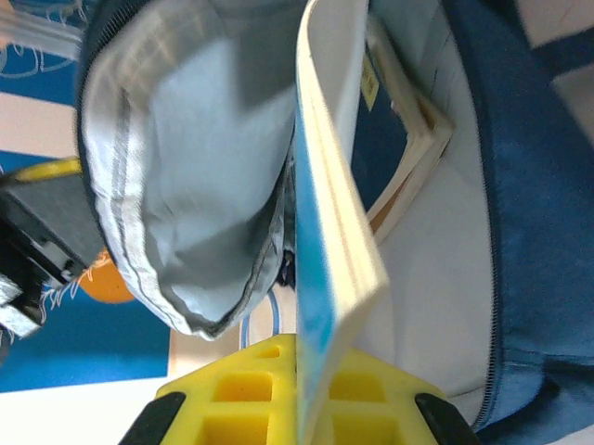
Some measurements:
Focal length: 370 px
> Compare the depth of pixel column 146, row 55 and pixel column 135, row 237; which is closer to the camera?
pixel column 146, row 55
> Compare the depth of pixel column 145, row 308 and pixel column 408, row 118; which is closer to the camera?
pixel column 408, row 118
> Compare the depth of pixel column 107, row 396 and pixel column 423, row 81; which is closer to the camera?
pixel column 423, row 81
